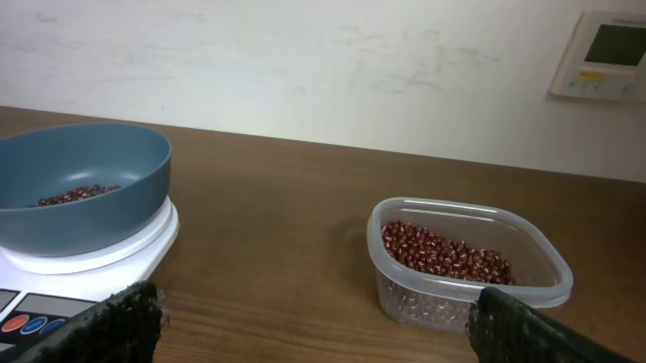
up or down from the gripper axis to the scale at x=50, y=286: down
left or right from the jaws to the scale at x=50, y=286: left
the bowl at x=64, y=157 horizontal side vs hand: left
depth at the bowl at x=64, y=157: 35 centimetres
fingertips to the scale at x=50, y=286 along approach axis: 13 centimetres
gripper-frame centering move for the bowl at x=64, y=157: left by 28 centimetres, down by 5 centimetres
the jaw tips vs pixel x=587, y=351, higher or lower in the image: higher
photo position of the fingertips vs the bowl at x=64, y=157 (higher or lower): lower
